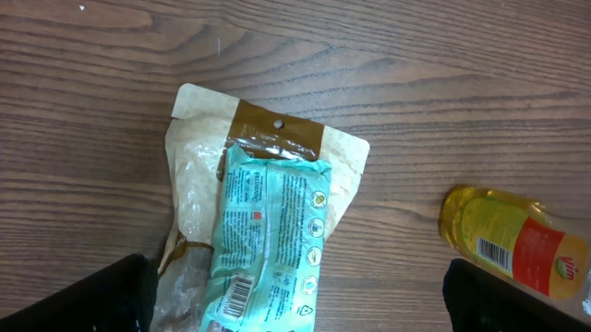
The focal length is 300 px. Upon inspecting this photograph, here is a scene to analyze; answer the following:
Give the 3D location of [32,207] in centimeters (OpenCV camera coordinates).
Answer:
(-19.1, 3.0, 21.5)

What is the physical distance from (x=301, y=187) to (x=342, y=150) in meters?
0.06

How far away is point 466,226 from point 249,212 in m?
0.18

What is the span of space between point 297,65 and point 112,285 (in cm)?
19.6

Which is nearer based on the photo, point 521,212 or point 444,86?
point 521,212

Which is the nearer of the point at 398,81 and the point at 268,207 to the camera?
the point at 268,207

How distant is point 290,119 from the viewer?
0.764 feet

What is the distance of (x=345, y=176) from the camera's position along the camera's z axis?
243mm

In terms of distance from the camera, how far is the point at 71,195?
8.57 inches

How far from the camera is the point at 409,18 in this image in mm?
242

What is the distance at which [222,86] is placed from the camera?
0.23m

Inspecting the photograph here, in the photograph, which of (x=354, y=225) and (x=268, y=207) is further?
(x=354, y=225)

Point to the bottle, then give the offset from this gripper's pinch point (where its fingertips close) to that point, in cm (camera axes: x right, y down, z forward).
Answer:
[512,243], offset (15.6, 2.2, 11.8)

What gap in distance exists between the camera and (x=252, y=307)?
195 mm

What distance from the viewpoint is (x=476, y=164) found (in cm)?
27.1

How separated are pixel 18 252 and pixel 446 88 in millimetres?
359

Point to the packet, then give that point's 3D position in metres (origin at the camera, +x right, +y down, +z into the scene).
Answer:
[269,231], at (-0.018, 0.044, 0.201)

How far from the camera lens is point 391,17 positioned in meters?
0.24

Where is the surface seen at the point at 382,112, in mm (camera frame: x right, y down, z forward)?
(72, -45, 249)
